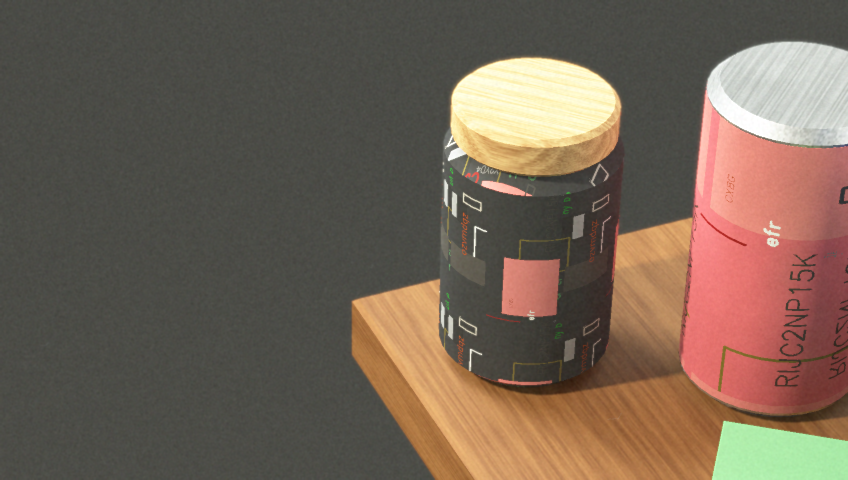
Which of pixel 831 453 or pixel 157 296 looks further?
pixel 157 296

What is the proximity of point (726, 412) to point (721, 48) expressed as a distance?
61.64 inches

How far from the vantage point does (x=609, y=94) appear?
0.746 m

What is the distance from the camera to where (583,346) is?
2.540ft

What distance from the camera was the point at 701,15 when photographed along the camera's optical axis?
7.748ft

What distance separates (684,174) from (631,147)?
0.223ft

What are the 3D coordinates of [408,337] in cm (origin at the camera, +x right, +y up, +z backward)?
(-0.6, -3.7, -80.7)

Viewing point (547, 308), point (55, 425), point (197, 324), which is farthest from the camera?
point (197, 324)

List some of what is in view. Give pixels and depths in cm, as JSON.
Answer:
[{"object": "jar", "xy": [530, 221], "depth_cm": 73.5}]

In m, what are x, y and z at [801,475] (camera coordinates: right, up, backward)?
(0.122, -0.076, -0.692)

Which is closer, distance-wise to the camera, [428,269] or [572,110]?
[572,110]

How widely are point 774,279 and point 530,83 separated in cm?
10.9

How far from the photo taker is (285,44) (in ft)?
7.523

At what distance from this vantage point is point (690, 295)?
76.9 cm

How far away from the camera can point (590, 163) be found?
731 mm

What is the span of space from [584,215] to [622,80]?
4.985 feet

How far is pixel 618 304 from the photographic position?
0.827 metres

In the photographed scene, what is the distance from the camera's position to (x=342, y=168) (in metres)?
2.093
